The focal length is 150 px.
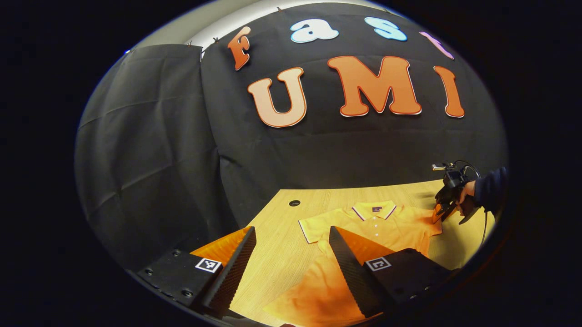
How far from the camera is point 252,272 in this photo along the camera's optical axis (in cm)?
32.4

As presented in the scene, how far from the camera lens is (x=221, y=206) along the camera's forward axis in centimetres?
81.9

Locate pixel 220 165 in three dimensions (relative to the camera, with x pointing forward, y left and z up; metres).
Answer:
(0.841, 0.434, 0.014)

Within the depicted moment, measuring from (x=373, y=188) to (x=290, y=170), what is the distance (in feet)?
1.459

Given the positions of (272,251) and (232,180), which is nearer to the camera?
(272,251)

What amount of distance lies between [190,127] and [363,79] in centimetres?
94.8

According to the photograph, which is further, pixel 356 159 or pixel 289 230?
pixel 356 159

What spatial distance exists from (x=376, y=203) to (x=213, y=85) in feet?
3.881

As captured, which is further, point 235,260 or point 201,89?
point 201,89

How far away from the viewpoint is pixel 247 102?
71.5cm

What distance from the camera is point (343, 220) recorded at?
0.471 meters

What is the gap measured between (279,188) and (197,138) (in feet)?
2.008

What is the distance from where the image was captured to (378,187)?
0.613 metres

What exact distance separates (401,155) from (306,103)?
1.769 ft

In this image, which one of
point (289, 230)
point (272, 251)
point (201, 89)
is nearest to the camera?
point (272, 251)

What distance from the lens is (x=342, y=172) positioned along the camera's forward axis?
0.696m

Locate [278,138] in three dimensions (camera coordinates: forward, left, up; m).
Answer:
(0.739, 0.058, 0.175)

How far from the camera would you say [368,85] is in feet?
1.511

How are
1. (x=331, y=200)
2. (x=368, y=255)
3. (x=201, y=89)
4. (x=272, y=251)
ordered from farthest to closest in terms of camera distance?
(x=201, y=89) > (x=331, y=200) > (x=272, y=251) > (x=368, y=255)

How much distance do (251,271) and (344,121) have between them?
747mm

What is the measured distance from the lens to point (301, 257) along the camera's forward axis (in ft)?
1.199

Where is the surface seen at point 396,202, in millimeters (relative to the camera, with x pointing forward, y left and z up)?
(471, -443, -162)

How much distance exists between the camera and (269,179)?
0.843m
